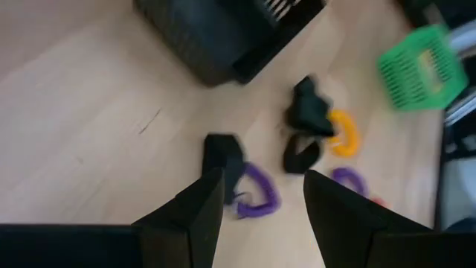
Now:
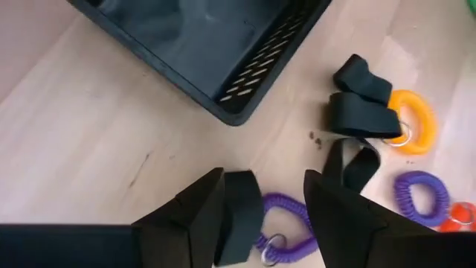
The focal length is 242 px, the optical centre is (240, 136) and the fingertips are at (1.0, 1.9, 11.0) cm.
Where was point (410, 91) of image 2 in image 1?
[343, 111]
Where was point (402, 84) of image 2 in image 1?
[338, 107]
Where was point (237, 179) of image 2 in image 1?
[224, 140]
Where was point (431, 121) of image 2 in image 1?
[356, 135]
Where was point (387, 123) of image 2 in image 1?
[328, 126]
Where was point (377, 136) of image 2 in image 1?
[321, 133]
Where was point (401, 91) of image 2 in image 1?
[337, 110]
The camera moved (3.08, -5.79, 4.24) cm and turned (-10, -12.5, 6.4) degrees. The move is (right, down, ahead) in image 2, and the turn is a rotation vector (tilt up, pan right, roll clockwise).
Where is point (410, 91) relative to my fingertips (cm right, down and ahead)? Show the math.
Match in image 1: (343, 111)
Lens distortion: small
Corrected for the turn = (343, 111) rotated by (10, 12.5, -6.4) degrees = (412, 44)
Shift in y = 44 − 91 = -47 px
Pixels from centre = 44 − 136 = -92 px
Depth = (focal length × move down − pixels from centre × move ahead) ÷ shift = (242 × (-5.79) − (-92) × 4.24) ÷ (-47) = (-1401.18 − (-390.08)) ÷ (-47) = -1011.1 ÷ (-47) = 21.5 cm
Right of the camera ≈ 15.3 cm
Down from the camera ≈ -4.1 cm
Offset = (right, down, depth) − fingertips = (15.3, -4.1, 21.5) − (1.0, 1.9, 11.0) = (14.3, -6.0, 10.5) cm
Between the fingers? no
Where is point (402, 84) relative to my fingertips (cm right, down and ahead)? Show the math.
Match in image 1: (338, 107)
Lens distortion: small
Corrected for the turn = (338, 107) rotated by (10, 12.5, -6.4) degrees = (406, 40)
Shift in y = 40 − 84 = -44 px
Pixels from centre = 40 − 136 = -96 px
Depth = (focal length × move down − pixels from centre × move ahead) ÷ shift = (242 × (-5.79) − (-96) × 4.24) ÷ (-44) = (-1401.18 − (-407.04)) ÷ (-44) = -994.14 ÷ (-44) = 22.6 cm
Right of the camera ≈ 15.4 cm
Down from the camera ≈ -5.0 cm
Offset = (right, down, depth) − fingertips = (15.4, -5.0, 22.6) − (1.0, 1.9, 11.0) = (14.4, -6.9, 11.6) cm
Between the fingers? no
